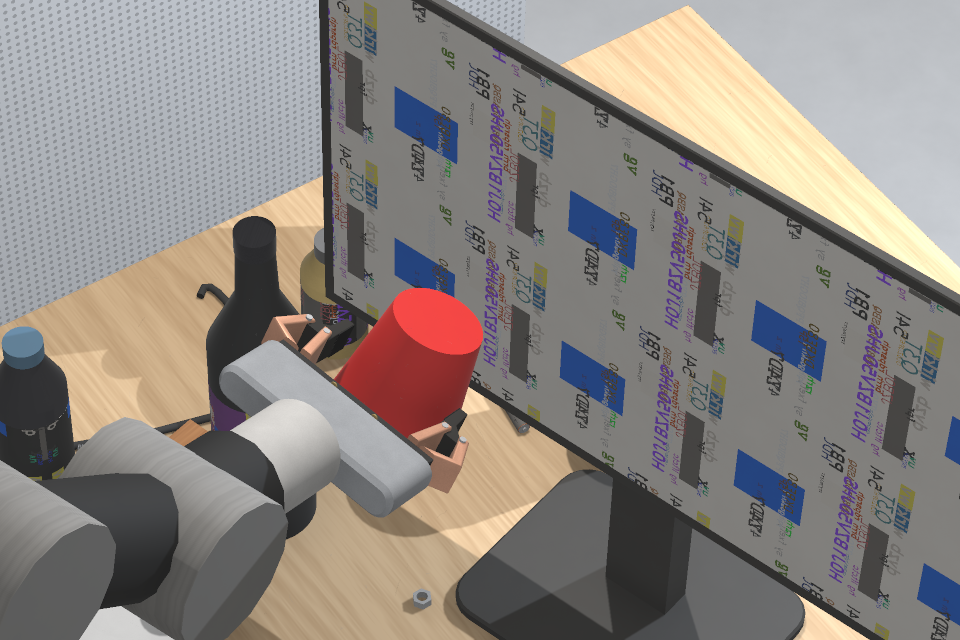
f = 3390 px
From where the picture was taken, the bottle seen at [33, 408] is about 2.46 meters away.
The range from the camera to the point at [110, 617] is 2.48 meters.
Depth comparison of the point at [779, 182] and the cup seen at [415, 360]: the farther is the point at [779, 182].
